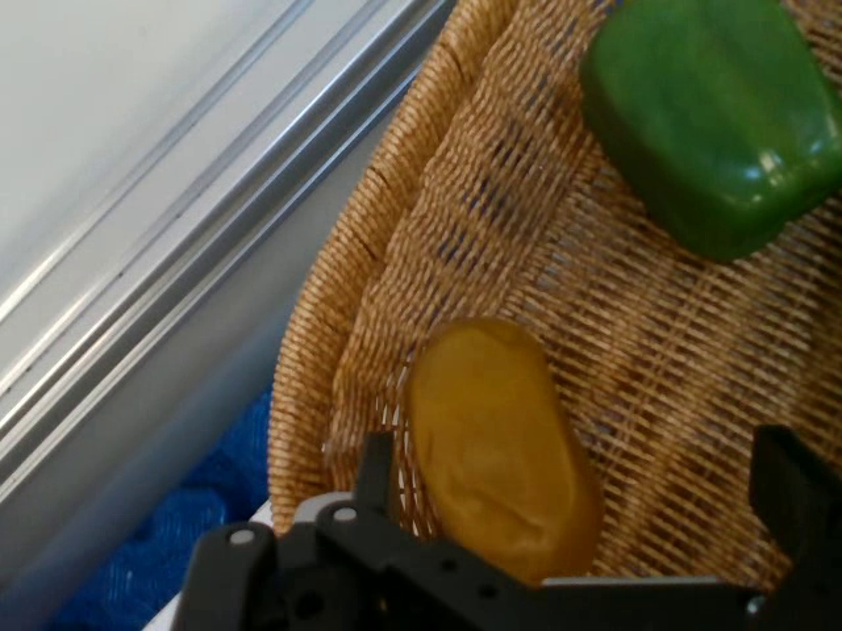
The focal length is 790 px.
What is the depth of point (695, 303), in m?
0.283
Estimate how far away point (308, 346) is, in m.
0.245
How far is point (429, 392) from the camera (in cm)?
24.2
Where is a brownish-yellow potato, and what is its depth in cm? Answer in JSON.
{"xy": [499, 448], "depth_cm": 23.2}
